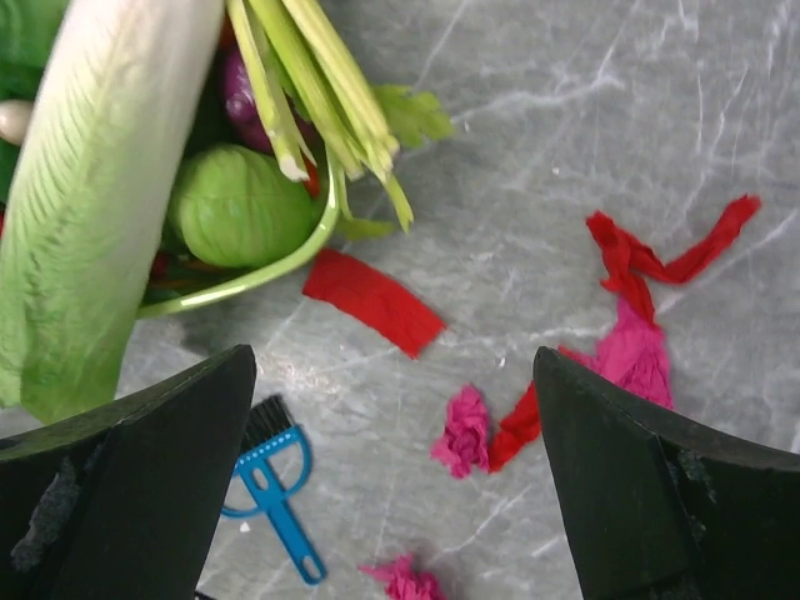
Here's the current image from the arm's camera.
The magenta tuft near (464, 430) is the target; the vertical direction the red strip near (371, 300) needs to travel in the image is down.
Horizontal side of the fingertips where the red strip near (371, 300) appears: left
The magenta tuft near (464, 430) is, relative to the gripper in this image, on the right.
